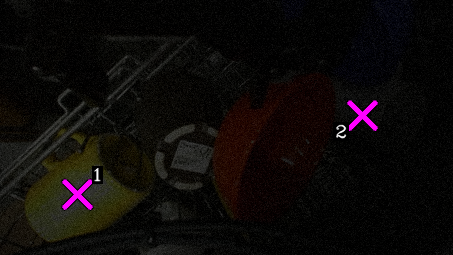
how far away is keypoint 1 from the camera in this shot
Around 25.0 cm.
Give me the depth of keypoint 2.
Around 27.6 cm.
